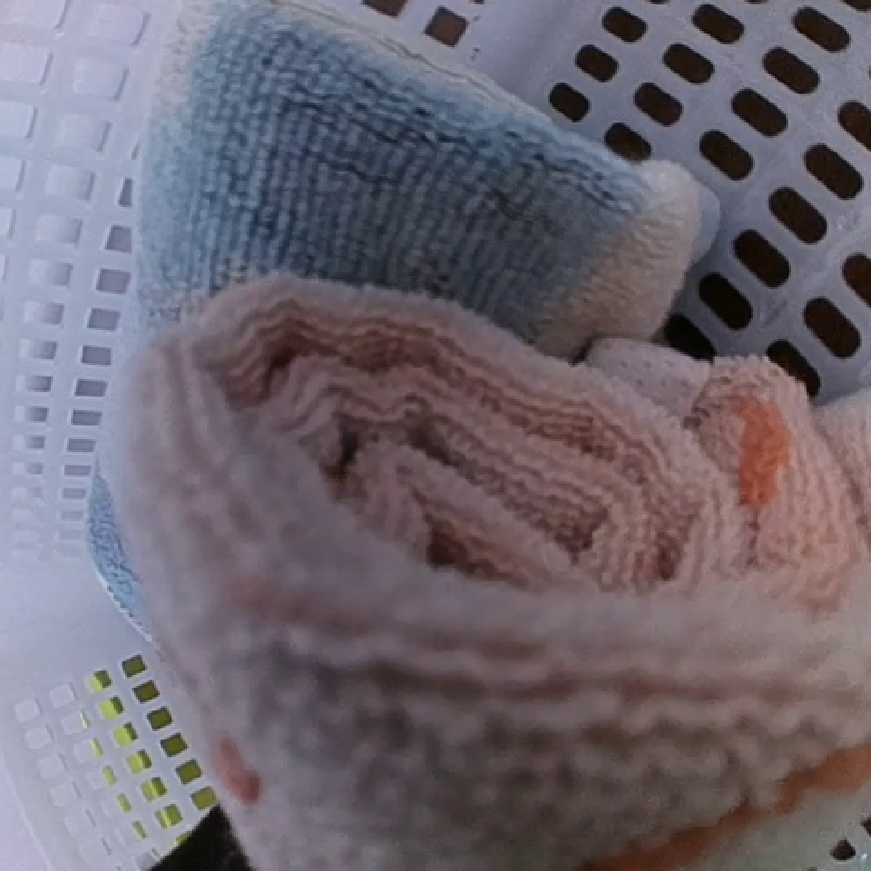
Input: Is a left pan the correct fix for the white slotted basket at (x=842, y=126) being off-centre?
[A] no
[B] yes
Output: [A]
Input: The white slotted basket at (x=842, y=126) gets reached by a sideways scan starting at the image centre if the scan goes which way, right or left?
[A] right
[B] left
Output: [A]
